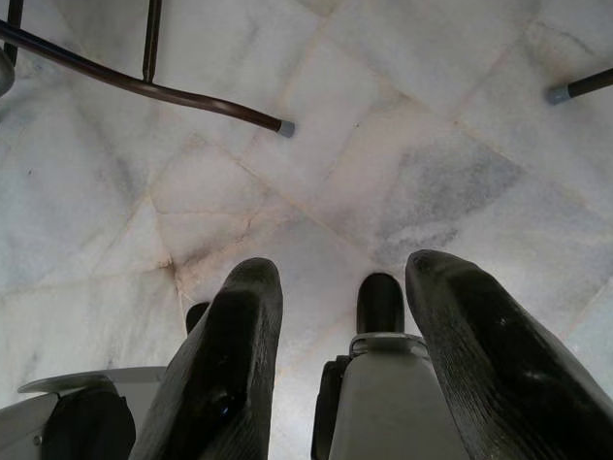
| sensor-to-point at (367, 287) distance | 62.7 centimeters |
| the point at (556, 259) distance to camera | 59.2 centimeters |
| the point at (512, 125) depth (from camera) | 61.4 centimeters |
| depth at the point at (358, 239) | 64.1 centimeters |
